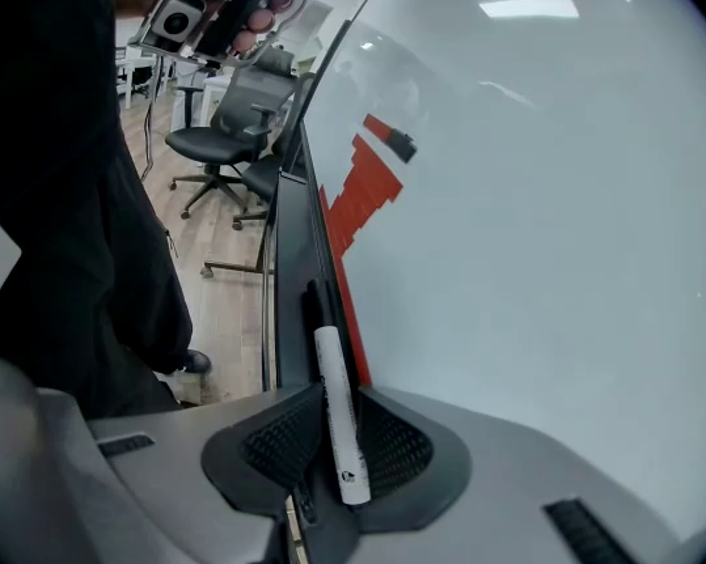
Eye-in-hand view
the point at (324, 234) range from camera: 7.5 in
distance to the point at (389, 122) minus distance to the point at (438, 297): 1.7 in
farther from camera (the point at (358, 149) vs the point at (405, 170)): The point at (358, 149)
range to the point at (338, 216): 6.8 in
3D dist the point at (239, 321) to the point at (438, 297): 40.0 in
the point at (239, 321) range from camera: 34.8 in
